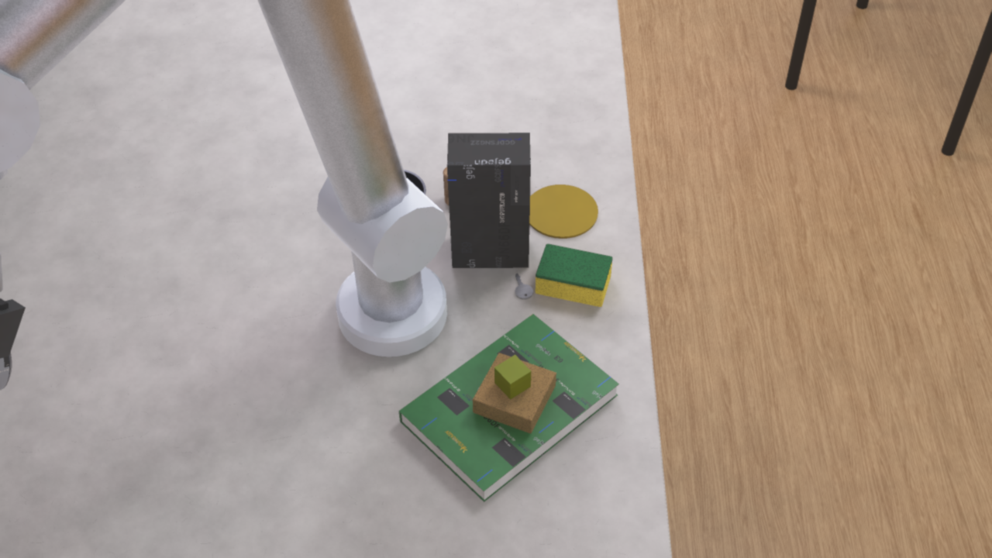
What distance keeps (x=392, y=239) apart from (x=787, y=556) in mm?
1038

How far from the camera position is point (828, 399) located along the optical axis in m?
2.238

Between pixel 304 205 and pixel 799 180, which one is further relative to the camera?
pixel 799 180

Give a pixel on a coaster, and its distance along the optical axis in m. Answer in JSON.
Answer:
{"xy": [563, 211], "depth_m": 1.648}

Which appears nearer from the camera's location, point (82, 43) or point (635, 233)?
point (635, 233)

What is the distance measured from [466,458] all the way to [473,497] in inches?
1.71

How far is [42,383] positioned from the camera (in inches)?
57.81

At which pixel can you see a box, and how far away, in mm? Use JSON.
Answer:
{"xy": [489, 199], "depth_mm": 1491}

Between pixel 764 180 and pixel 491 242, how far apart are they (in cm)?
122.9

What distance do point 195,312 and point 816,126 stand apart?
1664mm

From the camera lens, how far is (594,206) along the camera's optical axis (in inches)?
65.10

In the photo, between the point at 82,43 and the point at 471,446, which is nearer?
the point at 471,446

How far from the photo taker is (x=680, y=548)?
6.690 feet

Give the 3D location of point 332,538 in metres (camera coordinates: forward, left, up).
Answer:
(1.327, 0.178, -0.282)

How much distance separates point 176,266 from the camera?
1592mm

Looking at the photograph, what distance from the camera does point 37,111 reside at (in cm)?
102.6

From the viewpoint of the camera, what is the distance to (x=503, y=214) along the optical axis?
1.510 metres

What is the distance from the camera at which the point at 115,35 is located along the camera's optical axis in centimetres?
191.6

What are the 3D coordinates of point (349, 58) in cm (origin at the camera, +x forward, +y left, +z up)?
(116.2, 13.9, 21.0)
